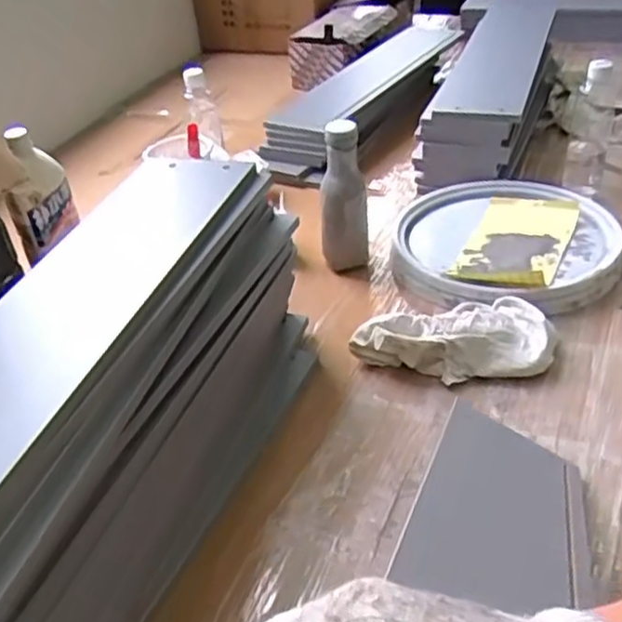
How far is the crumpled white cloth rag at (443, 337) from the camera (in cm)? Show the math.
Edge pixels: (351, 354), (556, 333)
Actual size ≈ 23.9 cm
Size in pixels = sqrt((556 - 351)^2 + (354 - 333)^2) = 206 px
Focal length ≈ 720 px
Depth = focal length * actual size / size in pixels = 720 * 23.9 / 206 = 83.5 cm
